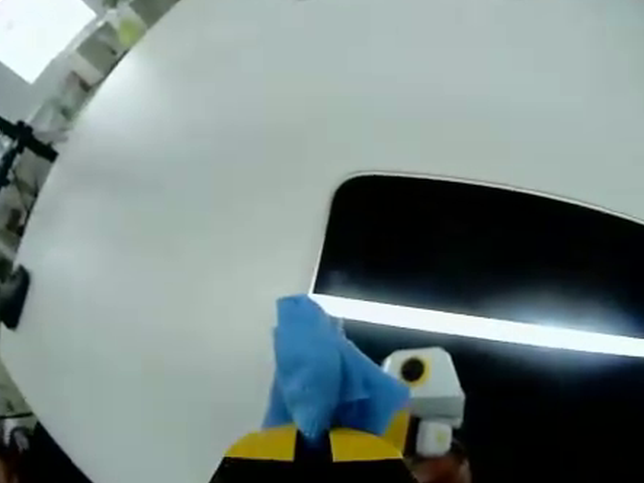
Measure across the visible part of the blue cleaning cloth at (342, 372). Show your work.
True size ≈ 4.4 cm
Edges: (277, 365), (394, 378)
Size in pixels = √((394 - 277)² + (378 - 365)²) = 118 px
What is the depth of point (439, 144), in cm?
15.1
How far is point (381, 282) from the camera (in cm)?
14.1
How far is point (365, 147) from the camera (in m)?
0.168
